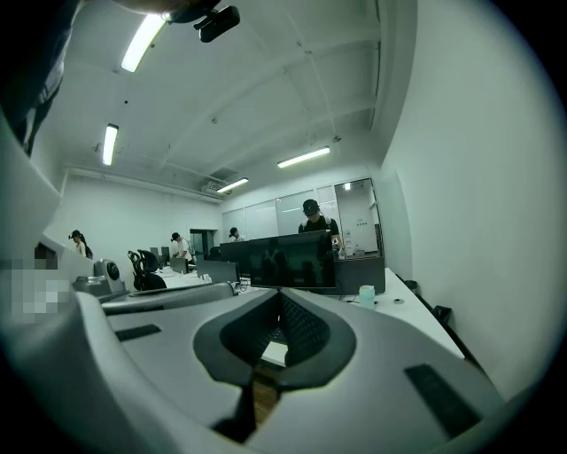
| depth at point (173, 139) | 208cm |
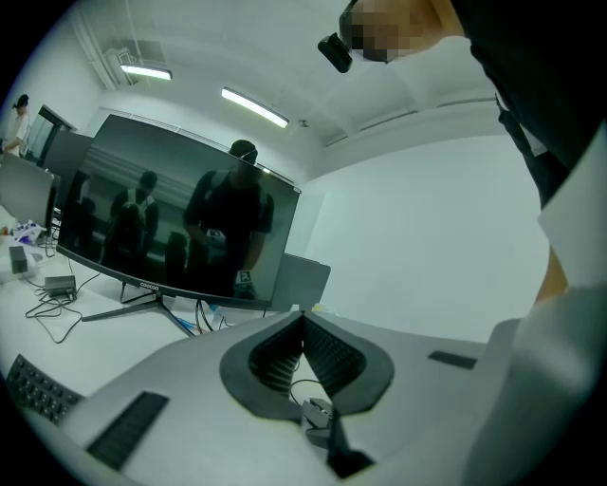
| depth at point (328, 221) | 215cm |
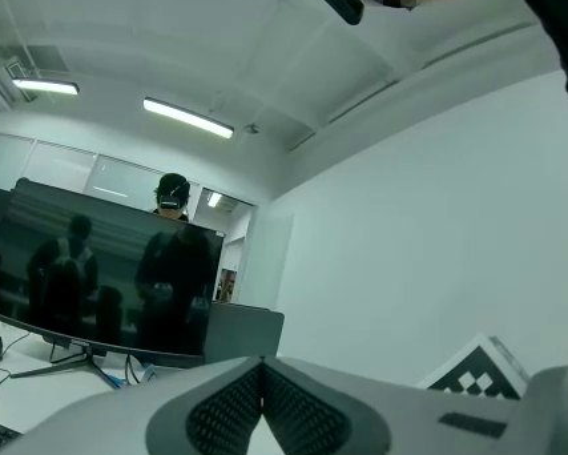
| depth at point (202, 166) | 287cm |
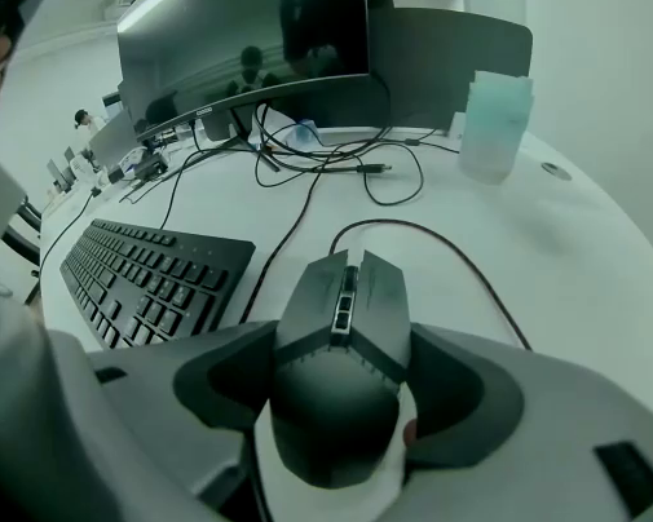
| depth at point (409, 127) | 33cm |
